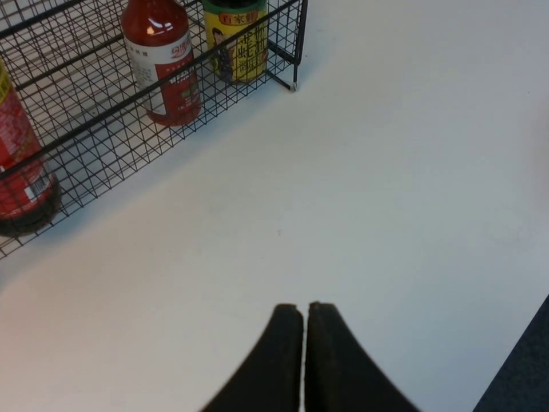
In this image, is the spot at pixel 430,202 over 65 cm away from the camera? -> No.
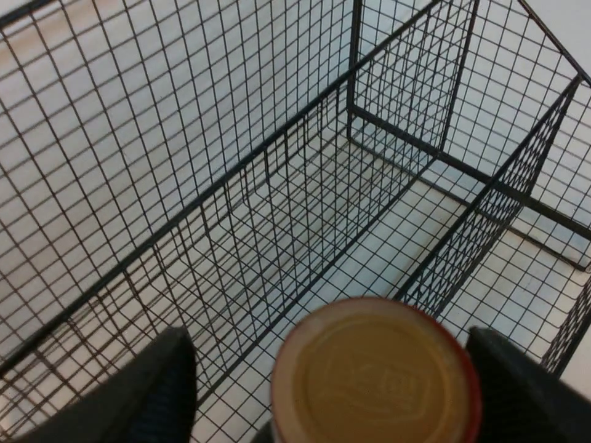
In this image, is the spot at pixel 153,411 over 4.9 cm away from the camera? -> Yes.
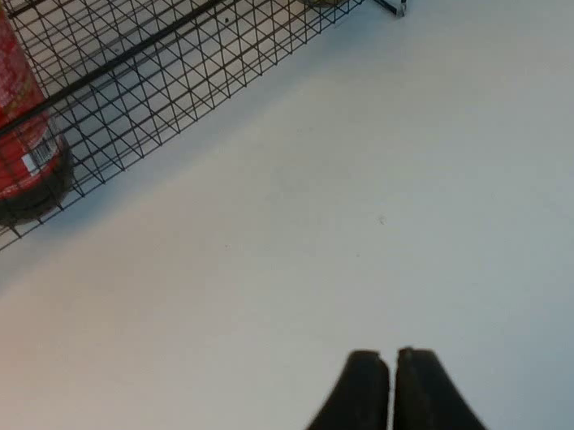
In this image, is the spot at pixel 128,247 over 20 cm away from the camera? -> Yes.
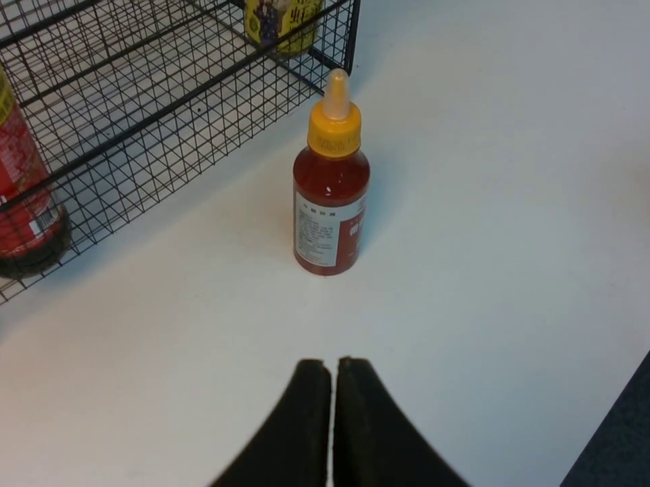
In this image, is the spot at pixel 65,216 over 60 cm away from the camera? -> No.
